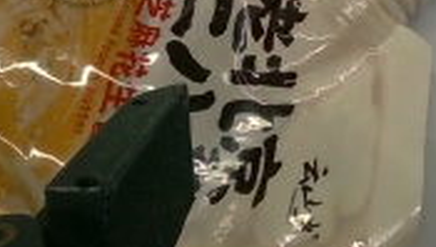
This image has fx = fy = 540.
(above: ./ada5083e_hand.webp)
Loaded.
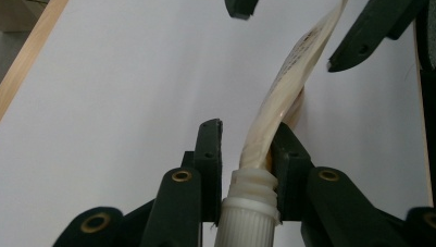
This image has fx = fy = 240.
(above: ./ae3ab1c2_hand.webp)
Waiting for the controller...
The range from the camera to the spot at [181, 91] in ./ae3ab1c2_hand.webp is 26 cm.
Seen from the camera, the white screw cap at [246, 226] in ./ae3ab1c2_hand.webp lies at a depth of 7 cm.
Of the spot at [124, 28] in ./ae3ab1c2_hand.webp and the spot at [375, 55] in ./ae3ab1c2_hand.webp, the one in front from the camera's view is the spot at [375, 55] in ./ae3ab1c2_hand.webp.
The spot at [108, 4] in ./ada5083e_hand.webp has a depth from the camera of 14 cm.
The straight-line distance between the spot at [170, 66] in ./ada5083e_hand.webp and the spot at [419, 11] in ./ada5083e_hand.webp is 6 cm.
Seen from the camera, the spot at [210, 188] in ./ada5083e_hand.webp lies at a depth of 12 cm.
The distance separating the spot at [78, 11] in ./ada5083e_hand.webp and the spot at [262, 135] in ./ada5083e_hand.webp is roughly 5 cm.
